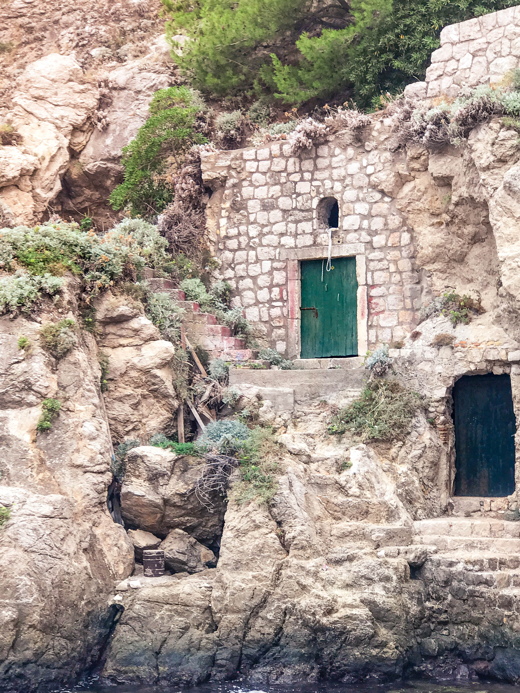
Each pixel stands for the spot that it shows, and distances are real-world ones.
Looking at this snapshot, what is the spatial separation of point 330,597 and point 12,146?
1249cm

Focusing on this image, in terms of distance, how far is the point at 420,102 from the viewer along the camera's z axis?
51.8 feet

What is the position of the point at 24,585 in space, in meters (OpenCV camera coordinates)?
(-2.88, 2.93, 11.46)

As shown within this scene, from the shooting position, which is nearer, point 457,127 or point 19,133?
point 457,127

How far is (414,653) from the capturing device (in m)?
11.9

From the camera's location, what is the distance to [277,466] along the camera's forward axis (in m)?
13.2

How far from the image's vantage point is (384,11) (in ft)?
57.9

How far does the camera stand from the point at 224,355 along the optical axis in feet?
53.9

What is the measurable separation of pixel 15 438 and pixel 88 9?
1578 centimetres

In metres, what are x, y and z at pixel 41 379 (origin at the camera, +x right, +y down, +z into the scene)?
(-3.10, 0.47, 13.25)

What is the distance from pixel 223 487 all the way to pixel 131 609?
2200 millimetres

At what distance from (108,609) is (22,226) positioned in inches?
238

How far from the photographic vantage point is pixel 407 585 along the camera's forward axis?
12.2m

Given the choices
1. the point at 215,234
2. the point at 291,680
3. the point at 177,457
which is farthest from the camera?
the point at 215,234

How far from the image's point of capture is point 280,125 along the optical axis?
1795cm

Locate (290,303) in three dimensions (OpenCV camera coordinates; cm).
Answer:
(55, -79, 1706)

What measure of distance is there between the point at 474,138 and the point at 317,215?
3.41 m

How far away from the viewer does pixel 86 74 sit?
71.4 ft

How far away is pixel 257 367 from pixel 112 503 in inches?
151

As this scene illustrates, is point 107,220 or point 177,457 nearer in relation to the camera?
point 177,457

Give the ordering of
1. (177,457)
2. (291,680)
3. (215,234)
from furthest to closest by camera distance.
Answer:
(215,234) > (177,457) > (291,680)

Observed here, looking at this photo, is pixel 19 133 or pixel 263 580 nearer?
pixel 263 580

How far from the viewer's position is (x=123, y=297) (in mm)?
15165
